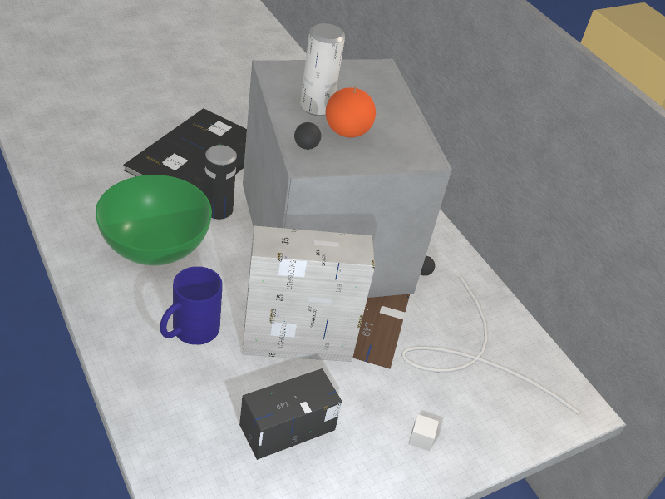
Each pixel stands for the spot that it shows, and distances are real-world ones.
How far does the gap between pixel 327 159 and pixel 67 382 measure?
1.138 m

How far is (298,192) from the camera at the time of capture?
3.788ft

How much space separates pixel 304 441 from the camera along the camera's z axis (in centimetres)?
114.2

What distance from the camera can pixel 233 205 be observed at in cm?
145.2

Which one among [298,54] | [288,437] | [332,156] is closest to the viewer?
[288,437]

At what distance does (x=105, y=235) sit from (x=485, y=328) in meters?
0.640

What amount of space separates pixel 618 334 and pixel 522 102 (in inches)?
19.85

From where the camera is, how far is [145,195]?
4.611 ft

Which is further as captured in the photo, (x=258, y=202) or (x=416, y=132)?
(x=258, y=202)

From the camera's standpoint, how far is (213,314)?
1210mm

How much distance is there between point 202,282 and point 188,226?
189 mm

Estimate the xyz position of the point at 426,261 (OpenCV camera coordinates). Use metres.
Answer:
(0.164, 0.021, 1.395)

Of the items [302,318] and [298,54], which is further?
[298,54]

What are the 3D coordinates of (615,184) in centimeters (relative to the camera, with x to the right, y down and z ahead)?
(52.2, -12.0, 147.9)

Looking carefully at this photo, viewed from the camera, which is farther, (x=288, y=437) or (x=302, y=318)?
(x=302, y=318)

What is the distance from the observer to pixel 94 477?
1818 millimetres

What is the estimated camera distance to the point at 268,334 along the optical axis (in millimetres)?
1206

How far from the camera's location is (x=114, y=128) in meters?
1.601

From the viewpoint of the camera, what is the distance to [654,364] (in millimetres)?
1501

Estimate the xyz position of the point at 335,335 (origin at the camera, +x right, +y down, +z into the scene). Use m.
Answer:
(0.004, 0.130, 1.211)

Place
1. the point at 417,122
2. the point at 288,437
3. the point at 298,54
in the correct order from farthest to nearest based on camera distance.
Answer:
1. the point at 298,54
2. the point at 417,122
3. the point at 288,437

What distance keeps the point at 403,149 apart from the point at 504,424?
17.49 inches

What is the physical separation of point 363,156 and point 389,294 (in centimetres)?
28.3
